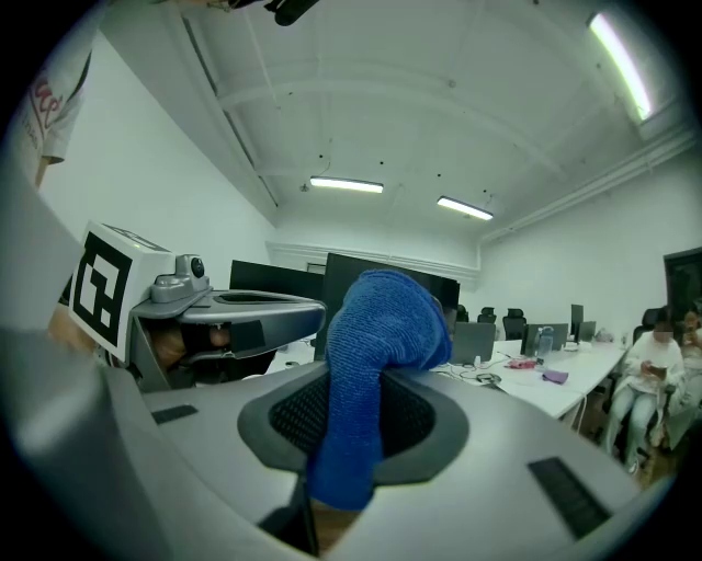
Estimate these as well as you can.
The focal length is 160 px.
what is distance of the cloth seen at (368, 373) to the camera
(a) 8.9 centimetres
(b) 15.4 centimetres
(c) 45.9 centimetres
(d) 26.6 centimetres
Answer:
(a)
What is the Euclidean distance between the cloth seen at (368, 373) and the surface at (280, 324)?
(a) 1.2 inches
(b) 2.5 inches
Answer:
(b)
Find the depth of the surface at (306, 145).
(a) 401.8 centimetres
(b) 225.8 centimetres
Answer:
(b)
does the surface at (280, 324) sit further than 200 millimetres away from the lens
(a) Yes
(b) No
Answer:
(b)
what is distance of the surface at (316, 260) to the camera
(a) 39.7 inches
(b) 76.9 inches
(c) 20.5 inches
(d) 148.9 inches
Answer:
(d)
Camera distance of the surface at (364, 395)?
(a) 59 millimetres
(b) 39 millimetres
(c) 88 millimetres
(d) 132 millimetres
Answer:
(c)
